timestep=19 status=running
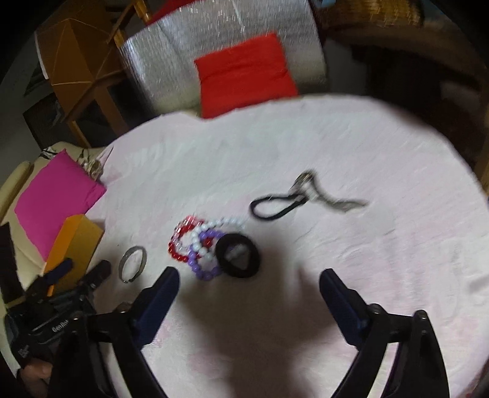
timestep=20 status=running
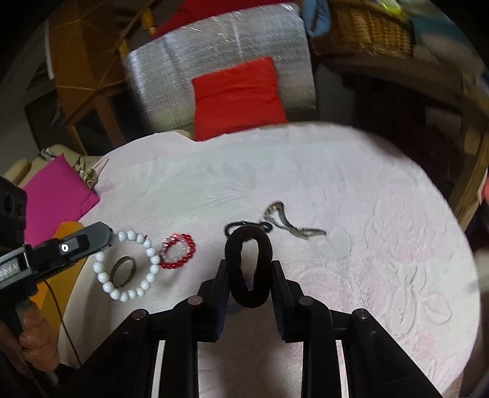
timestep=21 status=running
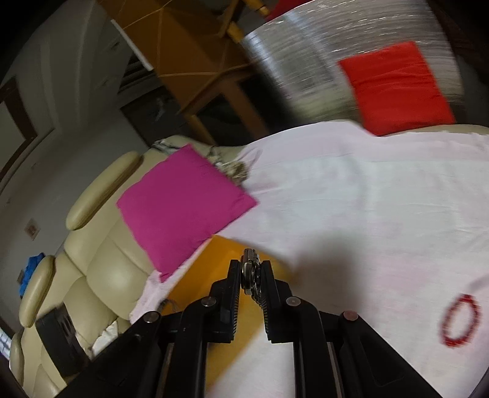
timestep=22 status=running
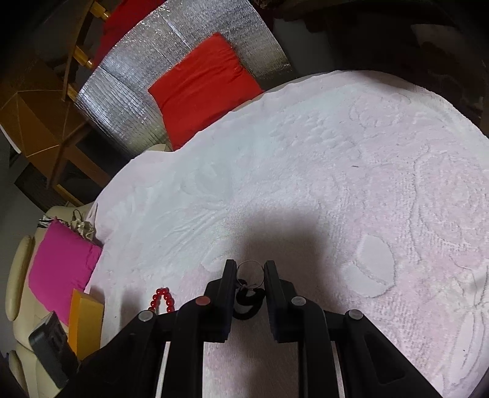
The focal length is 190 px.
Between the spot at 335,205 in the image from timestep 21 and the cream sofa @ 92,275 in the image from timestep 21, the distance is 84 centimeters.
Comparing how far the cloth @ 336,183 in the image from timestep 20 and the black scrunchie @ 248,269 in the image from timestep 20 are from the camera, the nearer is the black scrunchie.
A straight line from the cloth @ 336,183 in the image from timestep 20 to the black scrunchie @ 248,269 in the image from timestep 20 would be 21 centimeters long.
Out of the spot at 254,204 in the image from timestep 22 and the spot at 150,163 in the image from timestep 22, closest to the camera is the spot at 254,204 in the image from timestep 22.
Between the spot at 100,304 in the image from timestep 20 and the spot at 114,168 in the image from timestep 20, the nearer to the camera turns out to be the spot at 100,304 in the image from timestep 20.
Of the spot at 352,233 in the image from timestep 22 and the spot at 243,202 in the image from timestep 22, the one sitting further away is the spot at 243,202 in the image from timestep 22.
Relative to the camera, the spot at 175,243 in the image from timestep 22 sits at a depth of 25 centimeters.
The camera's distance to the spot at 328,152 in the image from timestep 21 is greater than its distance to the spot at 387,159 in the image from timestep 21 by 12 centimeters.
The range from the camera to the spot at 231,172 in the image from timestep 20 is 40 centimeters.
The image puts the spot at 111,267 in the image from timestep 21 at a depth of 54 centimeters.
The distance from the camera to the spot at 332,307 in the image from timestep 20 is 17 centimeters.
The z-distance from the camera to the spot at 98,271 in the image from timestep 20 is 11 centimeters.
